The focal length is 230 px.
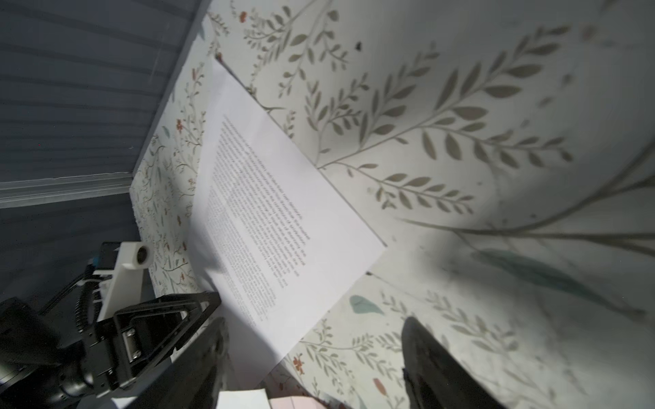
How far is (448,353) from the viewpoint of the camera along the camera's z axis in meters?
0.07

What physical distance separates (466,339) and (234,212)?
0.666ft

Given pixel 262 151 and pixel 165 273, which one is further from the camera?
pixel 165 273

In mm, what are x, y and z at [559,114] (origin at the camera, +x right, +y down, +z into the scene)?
(76, -25, 72)

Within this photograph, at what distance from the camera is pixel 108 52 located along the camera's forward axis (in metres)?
0.27

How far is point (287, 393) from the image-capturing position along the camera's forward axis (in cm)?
22.1

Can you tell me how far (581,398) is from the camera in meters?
0.08

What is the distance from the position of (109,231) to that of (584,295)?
875 millimetres

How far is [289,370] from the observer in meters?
0.21

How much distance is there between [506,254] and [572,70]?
5.9cm

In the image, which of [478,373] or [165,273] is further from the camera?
[165,273]

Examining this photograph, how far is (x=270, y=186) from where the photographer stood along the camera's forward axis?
183mm

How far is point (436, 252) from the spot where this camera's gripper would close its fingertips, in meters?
0.06

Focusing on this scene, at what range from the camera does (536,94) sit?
2.92 inches

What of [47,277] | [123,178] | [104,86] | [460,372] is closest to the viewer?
[460,372]

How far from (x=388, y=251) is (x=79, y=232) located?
2.687 feet

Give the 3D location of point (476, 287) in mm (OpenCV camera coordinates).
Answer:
(66, 34, 95)

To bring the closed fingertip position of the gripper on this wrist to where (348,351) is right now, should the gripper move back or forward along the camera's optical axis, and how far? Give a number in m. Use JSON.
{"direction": "forward", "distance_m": 0.060}

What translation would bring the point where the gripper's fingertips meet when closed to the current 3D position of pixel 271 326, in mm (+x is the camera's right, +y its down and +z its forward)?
(-43, 63, 125)

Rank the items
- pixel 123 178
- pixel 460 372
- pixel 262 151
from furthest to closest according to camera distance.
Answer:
1. pixel 123 178
2. pixel 262 151
3. pixel 460 372

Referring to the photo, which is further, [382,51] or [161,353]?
[161,353]

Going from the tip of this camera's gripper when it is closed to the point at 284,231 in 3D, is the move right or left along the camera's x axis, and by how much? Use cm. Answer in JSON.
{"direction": "left", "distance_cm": 2.5}

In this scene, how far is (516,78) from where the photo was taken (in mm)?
77

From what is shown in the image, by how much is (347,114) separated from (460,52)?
5.4 centimetres

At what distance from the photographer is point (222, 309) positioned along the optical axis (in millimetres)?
304

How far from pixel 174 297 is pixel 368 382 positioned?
0.870 ft

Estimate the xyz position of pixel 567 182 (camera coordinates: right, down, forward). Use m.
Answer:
(0.080, -0.005, 0.073)
